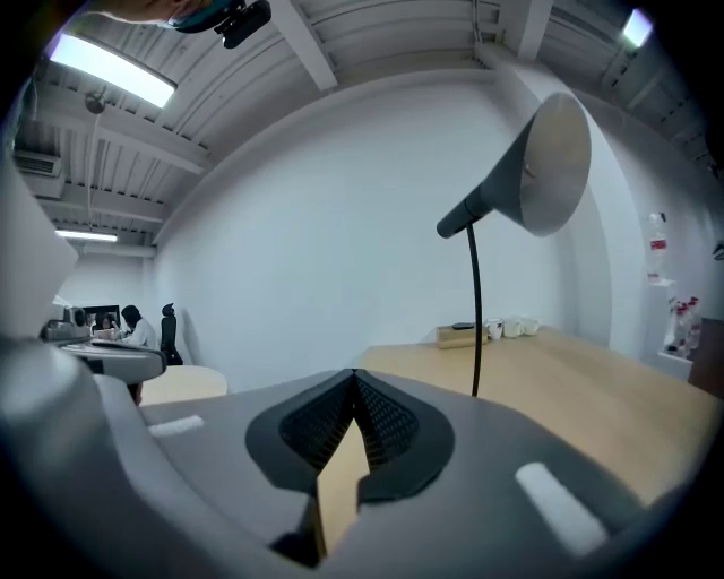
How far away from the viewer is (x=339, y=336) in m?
1.019

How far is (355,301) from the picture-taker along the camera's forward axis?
98.6cm

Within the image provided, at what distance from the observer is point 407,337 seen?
0.901 m

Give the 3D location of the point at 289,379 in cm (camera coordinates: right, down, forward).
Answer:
(-52.2, 69.6, 115.2)

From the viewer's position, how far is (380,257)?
3.084 feet

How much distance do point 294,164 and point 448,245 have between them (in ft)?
4.079

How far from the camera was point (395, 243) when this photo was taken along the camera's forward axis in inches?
36.02

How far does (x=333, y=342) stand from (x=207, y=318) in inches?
61.64

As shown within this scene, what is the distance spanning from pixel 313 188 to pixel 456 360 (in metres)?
1.284

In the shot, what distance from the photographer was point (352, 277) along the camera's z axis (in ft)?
3.251

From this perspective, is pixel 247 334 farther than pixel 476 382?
Yes

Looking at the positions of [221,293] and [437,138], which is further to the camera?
[221,293]

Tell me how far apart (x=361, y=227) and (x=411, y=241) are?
297 millimetres

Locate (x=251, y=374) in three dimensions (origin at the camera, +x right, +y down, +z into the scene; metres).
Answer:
(-0.949, 0.782, 1.287)

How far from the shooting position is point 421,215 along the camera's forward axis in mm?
869

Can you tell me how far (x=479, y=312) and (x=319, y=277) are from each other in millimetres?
915

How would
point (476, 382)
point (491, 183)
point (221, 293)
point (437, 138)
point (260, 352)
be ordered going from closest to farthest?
point (491, 183), point (476, 382), point (437, 138), point (260, 352), point (221, 293)

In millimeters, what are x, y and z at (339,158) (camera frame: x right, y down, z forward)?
(-124, -875, 1001)

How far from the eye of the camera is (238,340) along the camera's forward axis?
1328mm

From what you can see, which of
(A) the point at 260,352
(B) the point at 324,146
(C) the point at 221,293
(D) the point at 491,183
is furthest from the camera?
(C) the point at 221,293

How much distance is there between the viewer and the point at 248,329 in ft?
4.172

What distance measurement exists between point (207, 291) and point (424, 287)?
6.748 feet

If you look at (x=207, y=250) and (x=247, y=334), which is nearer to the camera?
(x=247, y=334)
